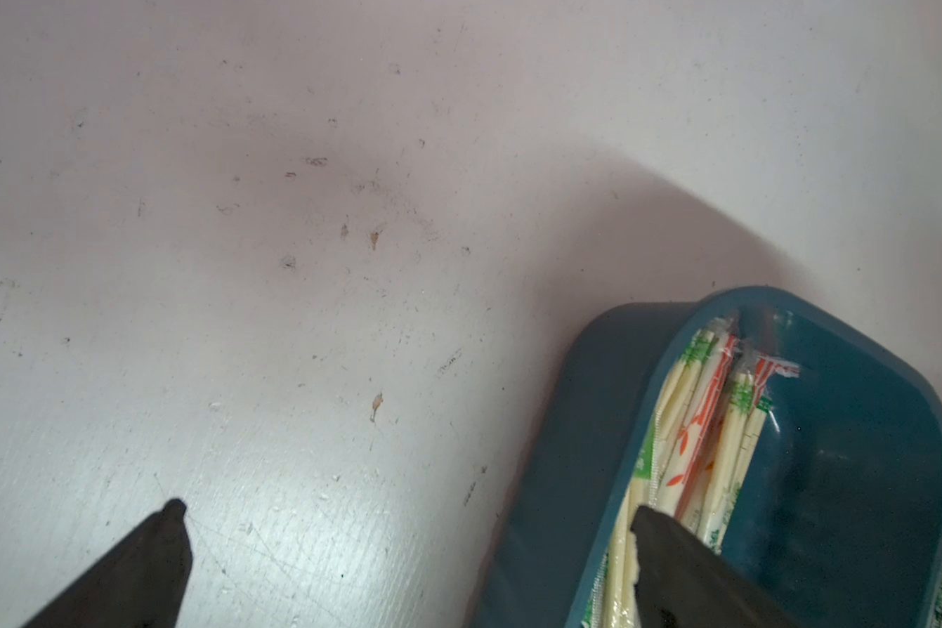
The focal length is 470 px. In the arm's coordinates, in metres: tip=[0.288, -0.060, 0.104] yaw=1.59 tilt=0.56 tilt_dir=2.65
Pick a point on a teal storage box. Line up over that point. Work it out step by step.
Teal storage box: pixel (844, 515)
Spot straight below the gripper: (333, 417)
Error right in the image ~ 0.232 m
Error up in the image ~ -0.053 m
Image right, in the arm's axes = (cos(yaw), sin(yaw)) = (cos(1.59), sin(1.59)) = (-0.019, 1.000)
Image up, in the arm's axes = (-sin(yaw), cos(yaw)) = (-1.000, -0.019)
Move = error right * image right + error up * image up = 0.232 * (-0.019, 1.000) + (-0.053) * (-1.000, -0.019) = (0.049, 0.233) m
Goal = tip + move = (0.288, -0.060) + (0.049, 0.233) = (0.337, 0.173) m
Length of the move = sqrt(0.049**2 + 0.233**2) = 0.238 m
Lined up already (within 0.02 m)? 0.238 >= 0.02, so no
